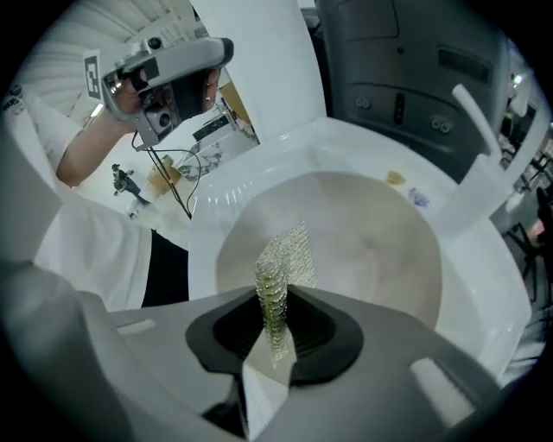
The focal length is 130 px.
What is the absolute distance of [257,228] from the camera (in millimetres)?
215

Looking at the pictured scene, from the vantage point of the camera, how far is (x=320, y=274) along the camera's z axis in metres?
0.192

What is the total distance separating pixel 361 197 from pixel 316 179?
0.080m

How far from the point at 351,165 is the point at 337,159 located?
38 mm

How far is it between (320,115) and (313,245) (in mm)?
432

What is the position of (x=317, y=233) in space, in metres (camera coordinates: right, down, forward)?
(0.073, 0.025, 0.226)

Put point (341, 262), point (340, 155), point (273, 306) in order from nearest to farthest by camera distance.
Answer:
point (273, 306) < point (341, 262) < point (340, 155)

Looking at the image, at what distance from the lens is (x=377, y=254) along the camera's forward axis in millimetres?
174

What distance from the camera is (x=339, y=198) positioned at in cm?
21.0

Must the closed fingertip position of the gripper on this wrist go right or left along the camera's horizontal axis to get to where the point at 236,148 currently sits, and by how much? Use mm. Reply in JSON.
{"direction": "left", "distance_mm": 199}

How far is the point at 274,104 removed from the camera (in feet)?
1.022

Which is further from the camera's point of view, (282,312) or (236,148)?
(236,148)

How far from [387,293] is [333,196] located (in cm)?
18.0

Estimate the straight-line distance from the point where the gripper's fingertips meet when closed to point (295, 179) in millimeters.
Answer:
160

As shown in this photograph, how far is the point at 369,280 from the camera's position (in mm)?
164

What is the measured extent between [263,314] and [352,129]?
1.288ft

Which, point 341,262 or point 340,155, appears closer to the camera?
point 341,262

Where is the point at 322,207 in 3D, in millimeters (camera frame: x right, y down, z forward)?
(82, -22, 224)

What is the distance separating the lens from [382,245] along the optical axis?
0.172 metres

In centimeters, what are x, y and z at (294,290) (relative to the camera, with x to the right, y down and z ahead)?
(1.3, 5.2, 8.9)

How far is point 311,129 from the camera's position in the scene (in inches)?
12.99

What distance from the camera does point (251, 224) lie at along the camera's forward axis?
0.693 ft

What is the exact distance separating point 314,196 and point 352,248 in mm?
109

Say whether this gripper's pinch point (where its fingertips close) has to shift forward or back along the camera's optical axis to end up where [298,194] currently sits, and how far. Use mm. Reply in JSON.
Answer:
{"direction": "forward", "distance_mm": 112}

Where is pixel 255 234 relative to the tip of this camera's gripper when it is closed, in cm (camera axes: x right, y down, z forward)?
(-2.9, -2.9, 10.6)

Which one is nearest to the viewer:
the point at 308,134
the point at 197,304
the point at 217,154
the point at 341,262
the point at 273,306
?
the point at 197,304

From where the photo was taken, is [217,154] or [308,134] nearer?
[308,134]
